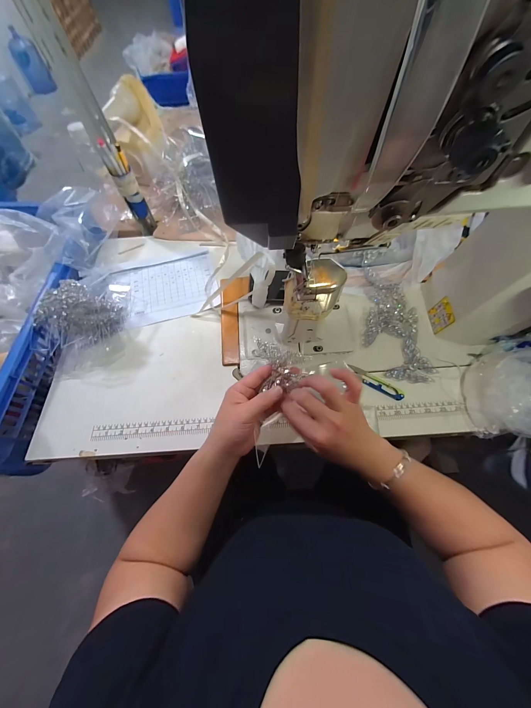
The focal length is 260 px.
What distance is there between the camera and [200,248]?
62.5 centimetres

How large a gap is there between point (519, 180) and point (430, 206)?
0.052 meters

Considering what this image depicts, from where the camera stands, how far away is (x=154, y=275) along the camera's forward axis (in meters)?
0.587

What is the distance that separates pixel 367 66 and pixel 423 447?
701 millimetres

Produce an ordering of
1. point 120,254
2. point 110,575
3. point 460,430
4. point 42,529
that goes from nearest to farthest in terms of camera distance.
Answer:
point 110,575 → point 460,430 → point 120,254 → point 42,529

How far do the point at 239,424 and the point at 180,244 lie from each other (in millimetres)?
524

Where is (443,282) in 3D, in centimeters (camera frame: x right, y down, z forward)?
(31.2, -12.5, 45.0)

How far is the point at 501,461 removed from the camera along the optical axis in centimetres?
47.5

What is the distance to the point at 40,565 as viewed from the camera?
100.9 cm

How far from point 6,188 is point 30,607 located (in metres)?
2.491

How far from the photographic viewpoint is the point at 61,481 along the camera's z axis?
3.380 feet

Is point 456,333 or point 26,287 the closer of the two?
point 456,333

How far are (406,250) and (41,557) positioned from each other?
161.3cm

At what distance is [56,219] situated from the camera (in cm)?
53.5

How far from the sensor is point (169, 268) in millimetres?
598

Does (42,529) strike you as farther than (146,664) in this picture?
Yes

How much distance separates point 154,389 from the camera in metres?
0.463

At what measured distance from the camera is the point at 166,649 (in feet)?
0.615

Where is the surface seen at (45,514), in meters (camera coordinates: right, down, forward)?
(-0.876, 0.636, 1.021)

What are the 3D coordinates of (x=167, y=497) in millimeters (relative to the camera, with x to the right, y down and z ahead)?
(-125, 183, 327)

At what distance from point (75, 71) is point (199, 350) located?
500mm

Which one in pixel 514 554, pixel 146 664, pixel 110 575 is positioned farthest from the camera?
pixel 110 575

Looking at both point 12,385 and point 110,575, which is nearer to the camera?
point 110,575
